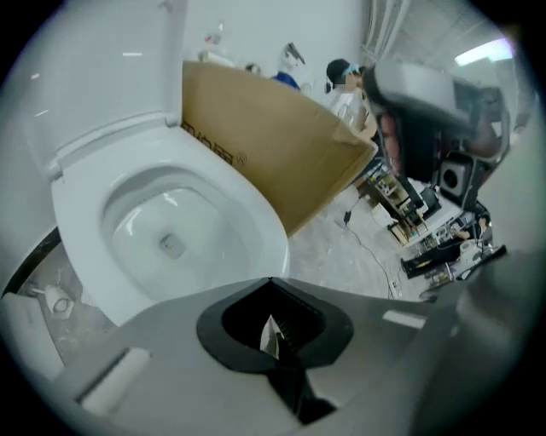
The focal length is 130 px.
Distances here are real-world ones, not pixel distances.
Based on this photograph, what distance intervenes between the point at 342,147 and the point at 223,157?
29.4cm

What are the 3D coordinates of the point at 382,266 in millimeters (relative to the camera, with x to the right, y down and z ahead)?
(1300, 599, 1152)

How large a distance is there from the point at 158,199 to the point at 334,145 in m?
0.468

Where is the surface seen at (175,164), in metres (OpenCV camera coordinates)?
(-0.221, -0.118, 0.246)

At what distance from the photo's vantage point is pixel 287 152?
0.830 feet

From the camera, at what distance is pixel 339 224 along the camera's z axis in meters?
1.194

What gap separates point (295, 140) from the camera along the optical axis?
0.763ft

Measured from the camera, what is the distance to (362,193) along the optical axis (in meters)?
2.092

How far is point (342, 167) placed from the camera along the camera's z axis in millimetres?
219

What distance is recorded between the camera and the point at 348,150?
0.646 feet

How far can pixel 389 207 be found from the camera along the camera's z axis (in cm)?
189.0

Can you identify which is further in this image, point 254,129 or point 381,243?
point 381,243

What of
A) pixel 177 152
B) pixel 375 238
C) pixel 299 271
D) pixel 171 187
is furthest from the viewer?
pixel 375 238

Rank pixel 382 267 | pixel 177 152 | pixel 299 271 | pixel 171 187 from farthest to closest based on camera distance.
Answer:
pixel 382 267, pixel 299 271, pixel 171 187, pixel 177 152

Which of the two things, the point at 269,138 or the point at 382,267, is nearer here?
the point at 269,138

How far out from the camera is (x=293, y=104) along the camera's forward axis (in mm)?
197

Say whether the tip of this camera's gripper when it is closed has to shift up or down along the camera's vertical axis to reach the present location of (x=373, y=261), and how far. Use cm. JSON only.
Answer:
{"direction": "down", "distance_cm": 44.4}

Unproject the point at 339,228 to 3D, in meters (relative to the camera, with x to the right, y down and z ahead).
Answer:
(0.679, 0.128, 1.163)

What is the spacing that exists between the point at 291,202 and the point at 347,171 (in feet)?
0.478

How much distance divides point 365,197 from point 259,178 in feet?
8.555

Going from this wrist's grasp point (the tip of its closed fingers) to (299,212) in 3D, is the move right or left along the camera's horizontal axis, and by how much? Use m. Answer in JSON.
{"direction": "right", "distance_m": 0.067}

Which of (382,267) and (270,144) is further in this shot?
(382,267)

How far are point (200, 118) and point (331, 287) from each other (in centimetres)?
105.4

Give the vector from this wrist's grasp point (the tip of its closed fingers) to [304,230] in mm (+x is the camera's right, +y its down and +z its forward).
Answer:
(246, 56, 815)

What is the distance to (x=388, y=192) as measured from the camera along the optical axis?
1955 millimetres

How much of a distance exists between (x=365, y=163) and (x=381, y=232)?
221.9cm

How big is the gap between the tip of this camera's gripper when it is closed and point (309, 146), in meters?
0.233
